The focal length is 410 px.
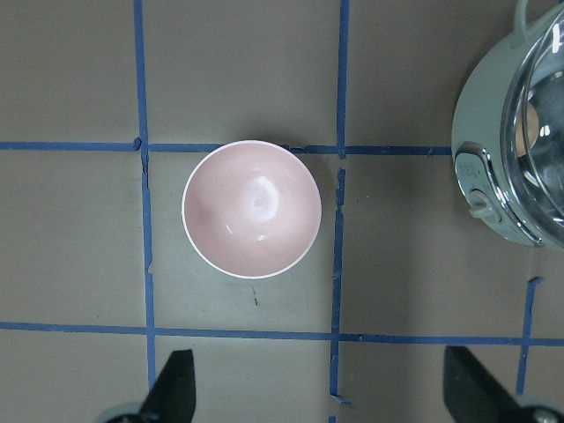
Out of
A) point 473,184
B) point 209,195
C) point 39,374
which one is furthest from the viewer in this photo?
point 39,374

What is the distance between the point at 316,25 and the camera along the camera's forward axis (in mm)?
466

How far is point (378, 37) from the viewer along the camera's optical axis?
1.525 ft

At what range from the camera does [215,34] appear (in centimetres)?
47.1

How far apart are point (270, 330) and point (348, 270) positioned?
0.128 meters

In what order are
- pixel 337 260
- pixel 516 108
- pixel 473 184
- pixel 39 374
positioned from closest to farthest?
1. pixel 516 108
2. pixel 473 184
3. pixel 337 260
4. pixel 39 374

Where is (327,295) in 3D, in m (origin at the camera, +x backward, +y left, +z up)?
(-0.515, -0.054, -0.104)

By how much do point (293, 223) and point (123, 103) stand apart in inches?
9.74

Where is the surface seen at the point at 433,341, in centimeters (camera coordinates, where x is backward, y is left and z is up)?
(-51.7, -18.8, -16.3)

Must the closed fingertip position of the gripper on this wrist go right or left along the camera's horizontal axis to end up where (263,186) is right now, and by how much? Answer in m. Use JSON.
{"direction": "left", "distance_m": 0.038}

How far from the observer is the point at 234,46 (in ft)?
1.551

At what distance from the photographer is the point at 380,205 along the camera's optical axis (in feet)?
1.622

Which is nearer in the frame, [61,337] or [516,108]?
[516,108]

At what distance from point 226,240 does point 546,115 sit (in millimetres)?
377

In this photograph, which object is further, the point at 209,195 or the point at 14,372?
the point at 14,372

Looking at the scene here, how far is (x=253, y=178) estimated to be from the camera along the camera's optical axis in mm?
486

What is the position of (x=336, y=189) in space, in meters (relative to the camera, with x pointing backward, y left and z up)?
(-0.494, -0.063, 0.028)

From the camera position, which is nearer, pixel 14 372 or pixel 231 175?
pixel 231 175

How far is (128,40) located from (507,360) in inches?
23.96

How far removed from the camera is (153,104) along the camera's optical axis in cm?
48.7

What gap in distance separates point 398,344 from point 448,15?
396mm

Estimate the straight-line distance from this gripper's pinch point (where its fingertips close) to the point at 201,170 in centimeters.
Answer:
31.0

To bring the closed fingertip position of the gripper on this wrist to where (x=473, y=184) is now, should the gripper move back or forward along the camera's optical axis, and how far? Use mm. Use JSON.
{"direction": "forward", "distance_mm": 244}

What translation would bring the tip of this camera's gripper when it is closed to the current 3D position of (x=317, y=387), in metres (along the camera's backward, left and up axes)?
(-0.374, -0.031, -0.171)

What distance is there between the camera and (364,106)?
477 mm

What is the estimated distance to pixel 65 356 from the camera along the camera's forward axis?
0.542m
